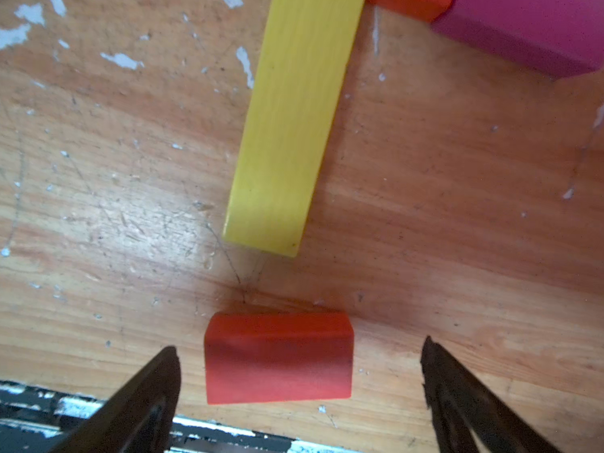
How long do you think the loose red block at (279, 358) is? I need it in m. close to 0.060 metres
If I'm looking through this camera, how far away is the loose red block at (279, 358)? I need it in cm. 11.0 centimetres, roughly.
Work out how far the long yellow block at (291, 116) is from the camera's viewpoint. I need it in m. 0.092 metres.
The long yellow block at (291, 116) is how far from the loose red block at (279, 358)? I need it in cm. Close to 8.8 centimetres.
